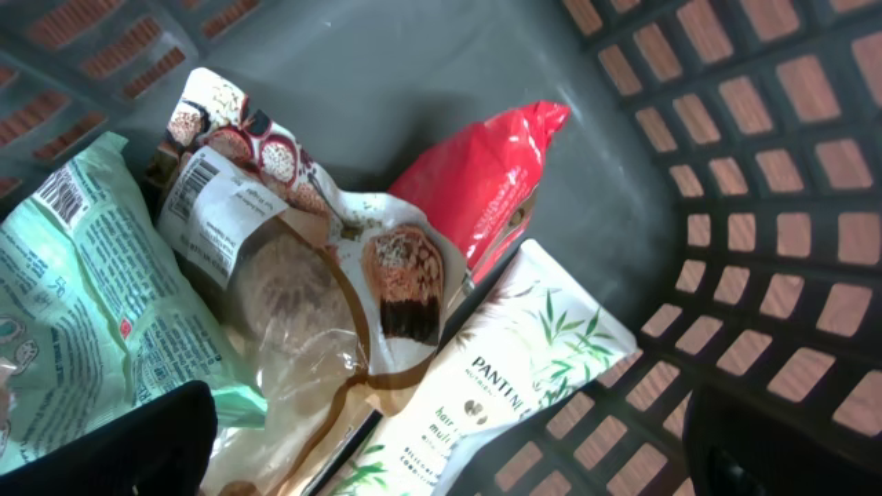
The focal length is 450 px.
- The pale green packet @ (77, 310): how far in front of the fingers, along the direction the hand points (meters)?
- Approx. 0.057 metres
- How far off are the gripper fingertips from the white Pantene tube @ (540, 339) (meters)?
- Approx. 0.122 metres
- Should the end effector go left or right so it's aligned with the pale green packet @ (77, 310)?
- Left
